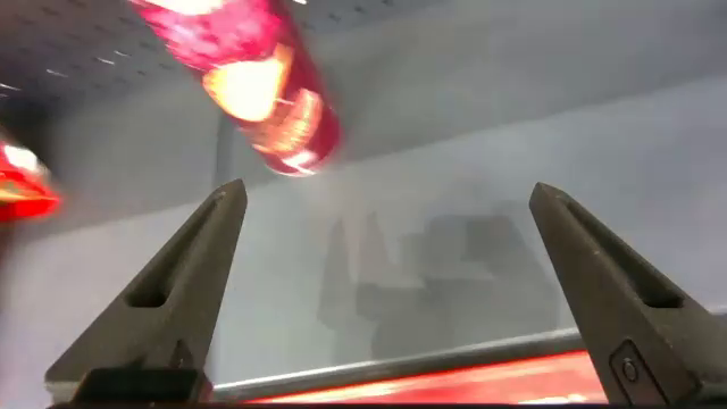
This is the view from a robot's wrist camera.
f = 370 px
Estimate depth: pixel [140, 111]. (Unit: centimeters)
35.5 cm.
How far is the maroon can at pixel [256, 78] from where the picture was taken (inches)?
About 8.1 in.
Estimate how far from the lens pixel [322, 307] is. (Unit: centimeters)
Close to 22.3 cm.
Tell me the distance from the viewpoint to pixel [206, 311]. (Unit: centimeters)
Depth: 9.5 cm.
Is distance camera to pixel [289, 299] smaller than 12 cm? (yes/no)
No.
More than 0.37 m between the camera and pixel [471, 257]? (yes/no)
No.
